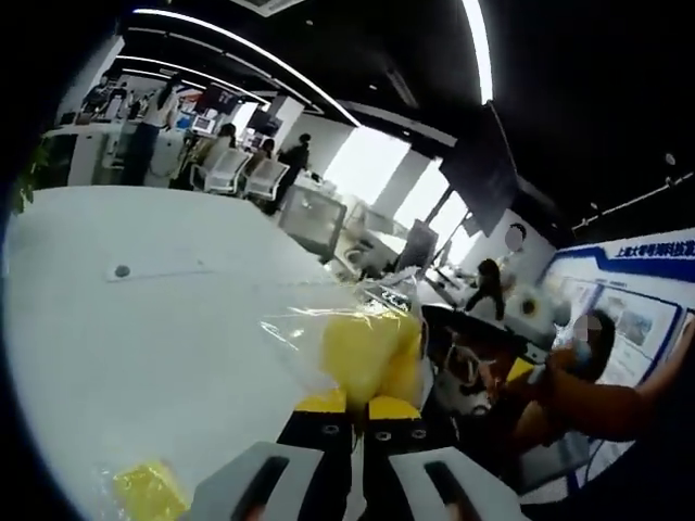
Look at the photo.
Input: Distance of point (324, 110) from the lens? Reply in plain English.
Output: Point (324, 110) appears at a camera distance of 13.3 ft.
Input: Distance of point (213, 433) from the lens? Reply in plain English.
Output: Point (213, 433) appears at a camera distance of 0.7 ft.
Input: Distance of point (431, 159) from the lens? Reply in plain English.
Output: Point (431, 159) appears at a camera distance of 11.2 ft.
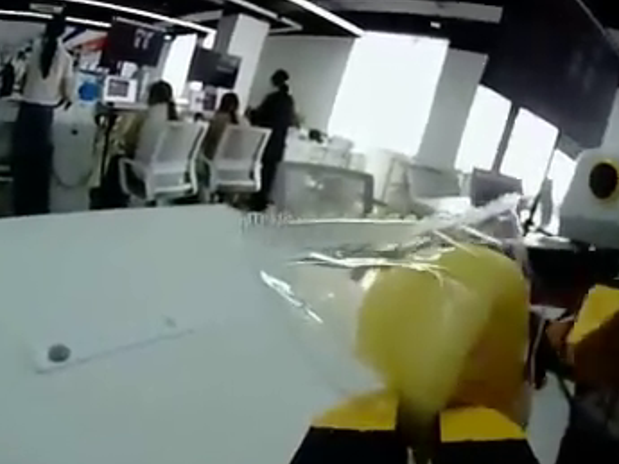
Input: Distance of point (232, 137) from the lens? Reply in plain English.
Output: Point (232, 137) appears at a camera distance of 8.9 ft.
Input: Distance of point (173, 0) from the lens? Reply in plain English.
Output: Point (173, 0) appears at a camera distance of 16.3 ft.
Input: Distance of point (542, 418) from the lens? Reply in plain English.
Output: Point (542, 418) appears at a camera distance of 1.5 ft.
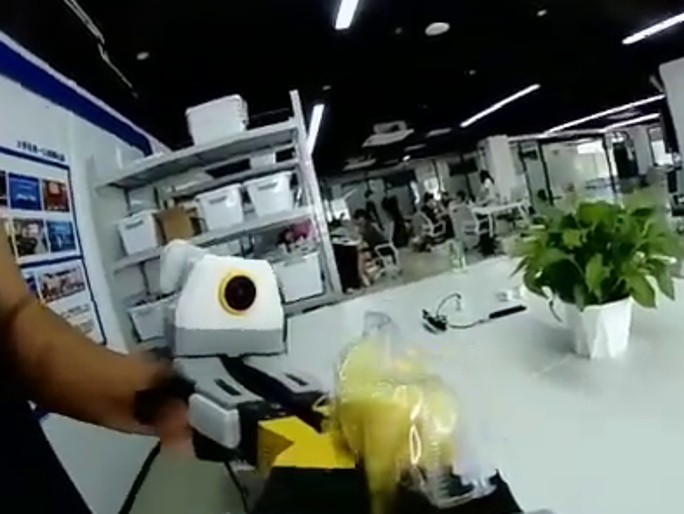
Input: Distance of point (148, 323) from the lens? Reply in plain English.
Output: Point (148, 323) appears at a camera distance of 6.9 ft.
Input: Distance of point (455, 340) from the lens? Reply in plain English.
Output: Point (455, 340) appears at a camera distance of 3.1 ft.
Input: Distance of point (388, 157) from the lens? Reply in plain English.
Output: Point (388, 157) appears at a camera distance of 18.4 ft.
